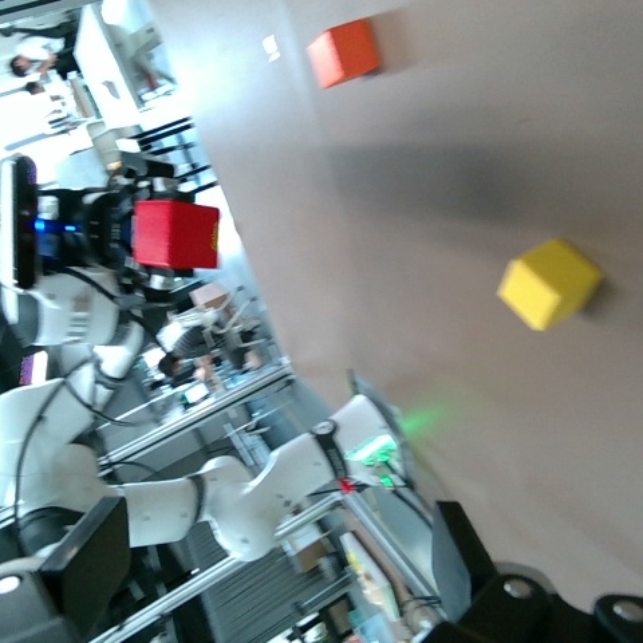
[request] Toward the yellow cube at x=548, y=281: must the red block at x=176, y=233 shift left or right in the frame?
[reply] Right.
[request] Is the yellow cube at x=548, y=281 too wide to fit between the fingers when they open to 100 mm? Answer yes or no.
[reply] No.
